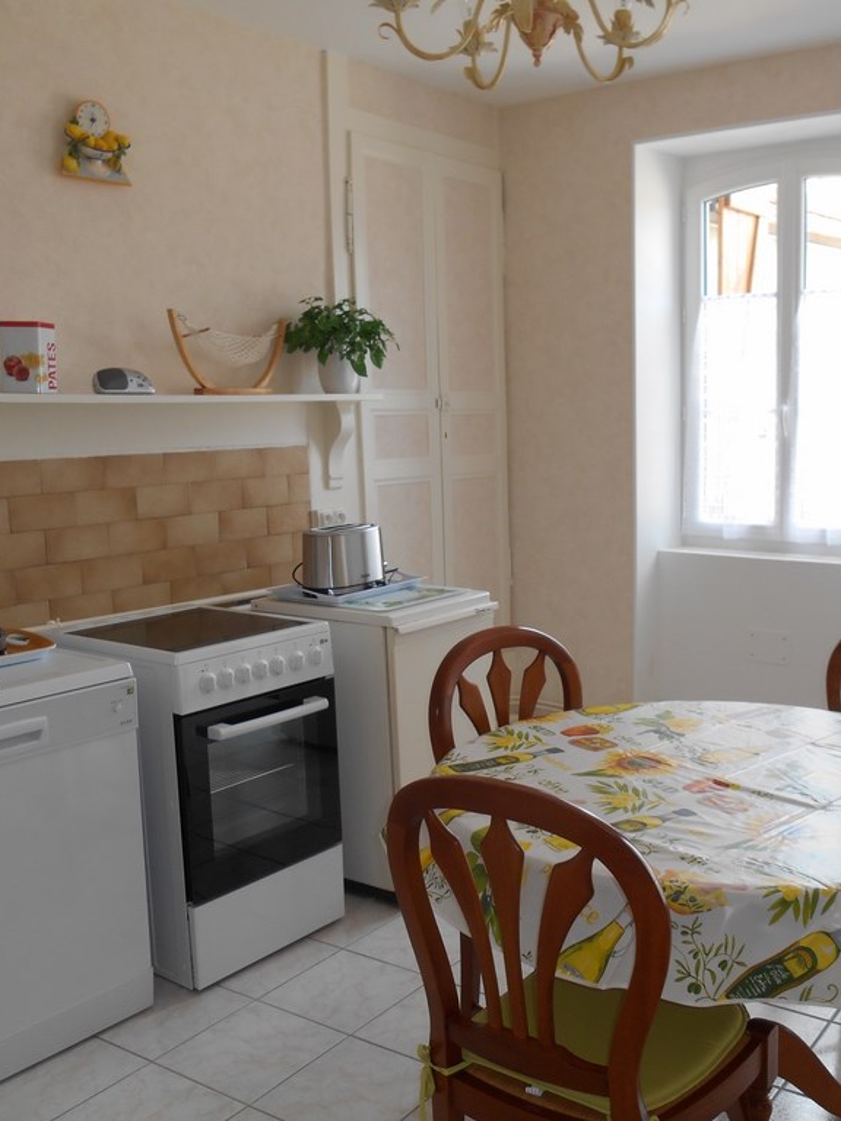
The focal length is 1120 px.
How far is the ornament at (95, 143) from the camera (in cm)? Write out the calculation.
Endpoints: (95, 101), (95, 182)
Actual span: about 22.5 cm
Span in pixels = 182 - 101 = 81 px
Distance from the camera = focal length * actual span / span in pixels = 1120 * 22.5 / 81 = 311.1 cm
